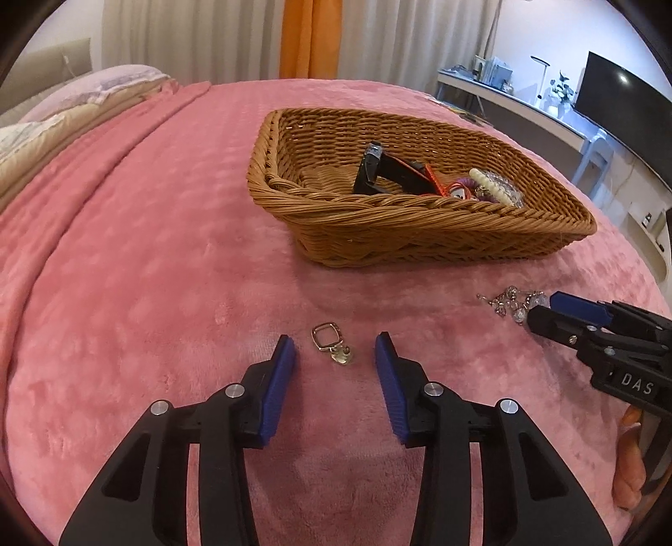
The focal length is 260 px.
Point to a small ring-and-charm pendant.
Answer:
(332, 345)

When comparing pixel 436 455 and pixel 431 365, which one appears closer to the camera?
pixel 436 455

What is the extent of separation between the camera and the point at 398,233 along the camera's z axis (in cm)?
12.2

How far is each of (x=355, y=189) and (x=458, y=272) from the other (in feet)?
0.292

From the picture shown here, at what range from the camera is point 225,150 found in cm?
27.1

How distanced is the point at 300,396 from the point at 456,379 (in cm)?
7.6

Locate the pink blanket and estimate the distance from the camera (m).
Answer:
(147,273), 0.136 m

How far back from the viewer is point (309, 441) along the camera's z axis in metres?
0.089

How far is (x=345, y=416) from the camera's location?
0.098 m

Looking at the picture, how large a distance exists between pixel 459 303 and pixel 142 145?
1.635 ft

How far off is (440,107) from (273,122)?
90.2cm

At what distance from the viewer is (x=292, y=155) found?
0.219 m

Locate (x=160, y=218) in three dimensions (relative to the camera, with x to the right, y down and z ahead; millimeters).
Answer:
(-145, -49, 174)

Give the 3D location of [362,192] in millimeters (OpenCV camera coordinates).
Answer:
(16, -52, 152)

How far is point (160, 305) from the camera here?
12.3 cm

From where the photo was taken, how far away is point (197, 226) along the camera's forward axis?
17.0cm

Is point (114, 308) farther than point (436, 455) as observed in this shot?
Yes

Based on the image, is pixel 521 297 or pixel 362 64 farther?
pixel 362 64

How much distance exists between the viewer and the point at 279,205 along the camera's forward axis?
0.096 m
